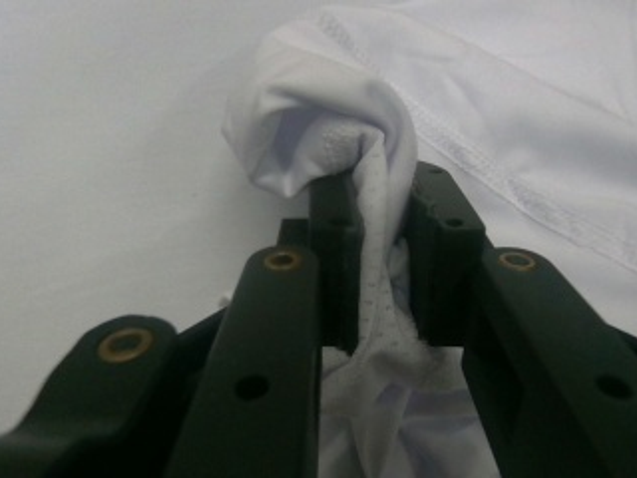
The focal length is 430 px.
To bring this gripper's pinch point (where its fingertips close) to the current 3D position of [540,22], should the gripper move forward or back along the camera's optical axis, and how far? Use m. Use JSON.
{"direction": "forward", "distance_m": 0.018}

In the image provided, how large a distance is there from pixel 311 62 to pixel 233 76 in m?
0.04

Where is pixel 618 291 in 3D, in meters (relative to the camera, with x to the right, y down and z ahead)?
(0.077, 0.013, 0.105)

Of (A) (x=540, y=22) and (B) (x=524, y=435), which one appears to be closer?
(B) (x=524, y=435)

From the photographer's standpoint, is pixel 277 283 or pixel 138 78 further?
pixel 138 78

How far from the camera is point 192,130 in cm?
11.4

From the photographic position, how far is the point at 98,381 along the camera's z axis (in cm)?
5.6

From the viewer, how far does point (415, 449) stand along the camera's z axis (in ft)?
0.30

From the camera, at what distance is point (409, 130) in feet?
0.31

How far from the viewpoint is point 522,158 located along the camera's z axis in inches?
4.47

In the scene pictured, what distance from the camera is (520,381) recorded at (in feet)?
0.20

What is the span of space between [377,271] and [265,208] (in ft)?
0.11

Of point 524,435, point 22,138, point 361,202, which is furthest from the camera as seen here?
point 22,138

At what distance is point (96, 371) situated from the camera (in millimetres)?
58

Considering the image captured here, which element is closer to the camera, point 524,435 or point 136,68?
point 524,435

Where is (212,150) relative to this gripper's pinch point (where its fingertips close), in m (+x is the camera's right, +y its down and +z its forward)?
(-0.039, -0.018, 0.006)

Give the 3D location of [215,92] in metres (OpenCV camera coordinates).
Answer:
(-0.027, -0.039, 0.117)

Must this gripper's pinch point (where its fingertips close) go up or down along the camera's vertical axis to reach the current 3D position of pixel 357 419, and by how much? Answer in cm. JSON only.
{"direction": "down", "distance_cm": 4.2}

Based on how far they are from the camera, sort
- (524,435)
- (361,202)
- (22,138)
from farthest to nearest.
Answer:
(22,138) > (361,202) > (524,435)

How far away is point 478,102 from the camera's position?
0.378 ft

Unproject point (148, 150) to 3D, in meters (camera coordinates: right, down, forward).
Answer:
(-0.043, -0.023, 0.112)

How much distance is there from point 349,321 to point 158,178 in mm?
62

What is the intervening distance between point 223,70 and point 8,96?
0.05 meters

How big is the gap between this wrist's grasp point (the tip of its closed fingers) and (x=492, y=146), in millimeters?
40

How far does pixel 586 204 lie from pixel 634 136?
0.076ft

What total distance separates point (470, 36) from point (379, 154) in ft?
0.20

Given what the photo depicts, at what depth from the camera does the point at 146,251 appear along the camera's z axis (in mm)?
106
